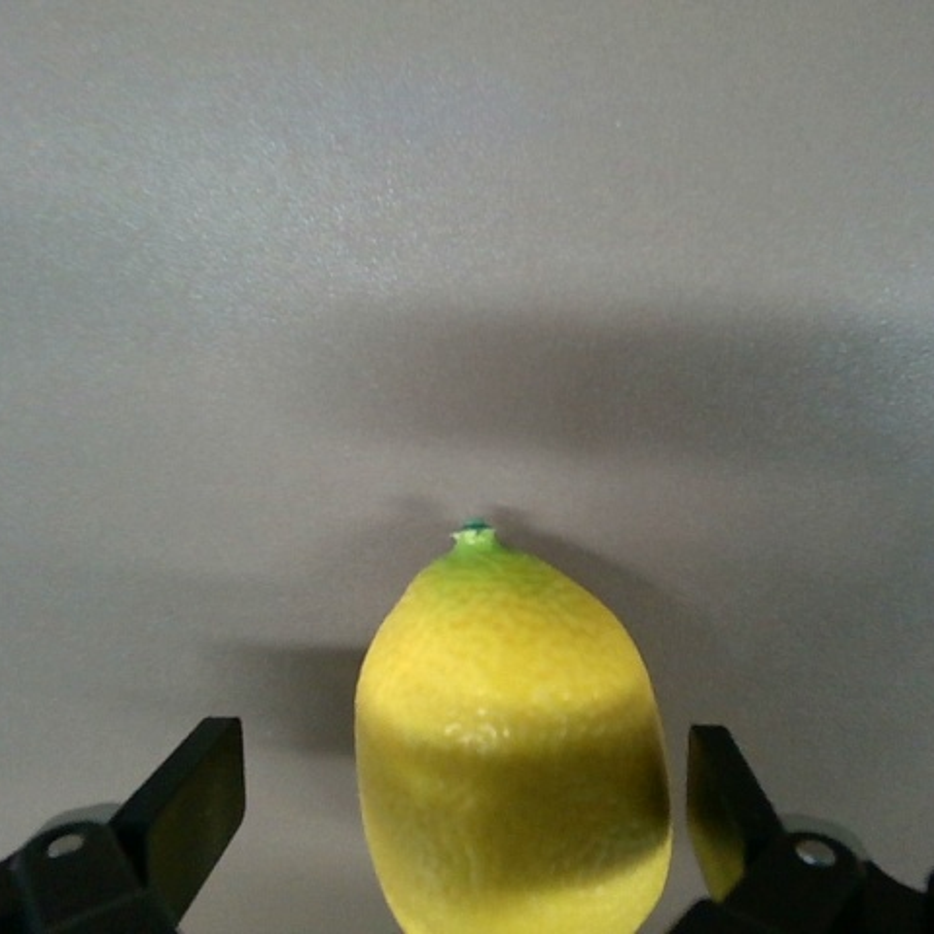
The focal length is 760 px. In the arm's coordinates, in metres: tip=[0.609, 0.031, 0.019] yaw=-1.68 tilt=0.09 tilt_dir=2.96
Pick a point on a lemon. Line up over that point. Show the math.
Lemon: at (512, 736)
Going straight down, the gripper lands at: (466, 760)
Error right in the image ≈ 0.011 m
Error up in the image ≈ 0.023 m
Image right, in the arm's axes = (cos(yaw), sin(yaw)) = (cos(-1.68), sin(-1.68)) = (-0.109, -0.994)
Image up, in the arm's axes = (-sin(yaw), cos(yaw)) = (0.994, -0.109)
Move = error right × image right + error up × image up = 0.011 × (-0.109, -0.994) + 0.023 × (0.994, -0.109) = (0.022, -0.013) m
Goal = tip + move = (0.609, 0.031) + (0.022, -0.013) = (0.631, 0.018) m
Distance to move = √(0.022² + (-0.013)²) = 0.026 m
Lined up before moving (within 0.02 m)? 0.026 ≥ 0.02, so no
